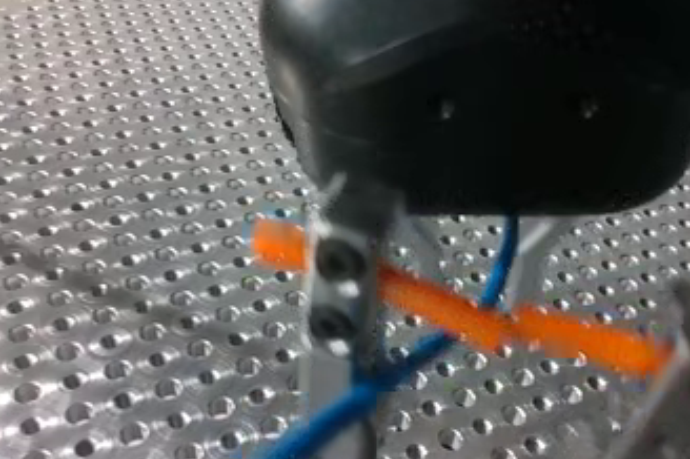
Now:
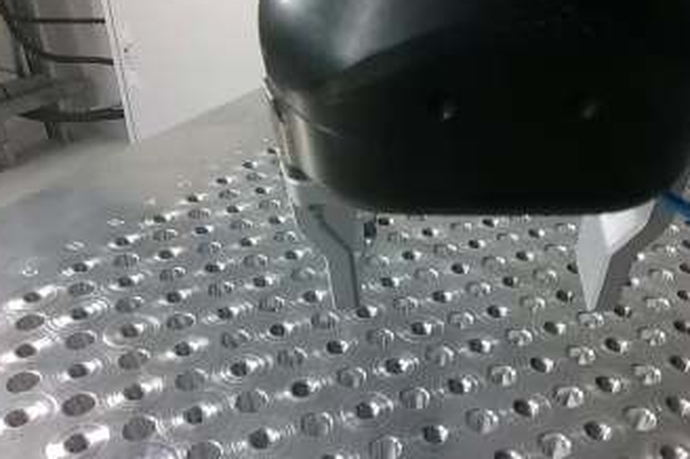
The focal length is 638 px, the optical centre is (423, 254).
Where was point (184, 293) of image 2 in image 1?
out of view
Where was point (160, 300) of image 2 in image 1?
out of view
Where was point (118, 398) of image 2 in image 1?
out of view
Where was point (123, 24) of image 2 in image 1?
out of view
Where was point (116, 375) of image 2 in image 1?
out of view
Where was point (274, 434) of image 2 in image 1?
out of view
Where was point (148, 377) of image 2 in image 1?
out of view
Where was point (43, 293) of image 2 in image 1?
out of view
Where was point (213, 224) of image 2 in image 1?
out of view
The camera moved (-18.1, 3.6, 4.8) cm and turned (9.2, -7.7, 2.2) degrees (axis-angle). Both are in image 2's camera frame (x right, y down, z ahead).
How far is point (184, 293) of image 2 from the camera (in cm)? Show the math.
Match in image 1: out of view, so can't triangulate
Depth by eye ~ 21.6 cm
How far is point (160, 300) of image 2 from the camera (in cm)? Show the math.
Match in image 1: out of view, so can't triangulate
Depth by eye ~ 21.2 cm
